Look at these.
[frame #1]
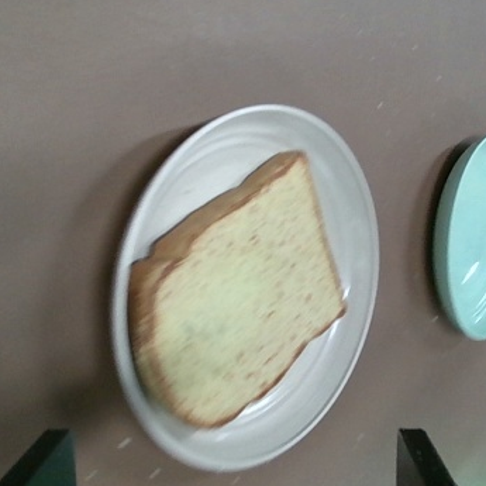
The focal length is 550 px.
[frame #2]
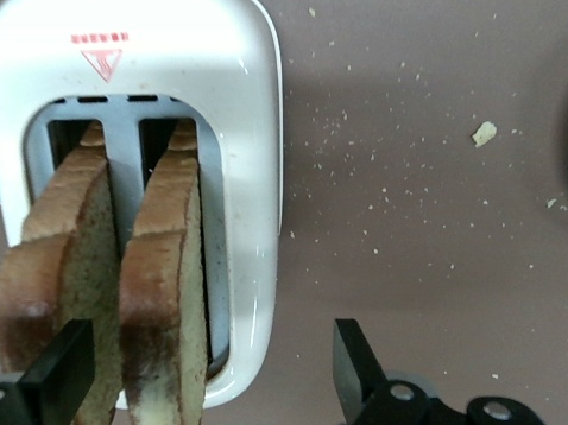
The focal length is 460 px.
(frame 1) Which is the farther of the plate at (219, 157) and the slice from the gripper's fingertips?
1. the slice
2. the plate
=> 2
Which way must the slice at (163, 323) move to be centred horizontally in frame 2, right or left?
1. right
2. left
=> 1
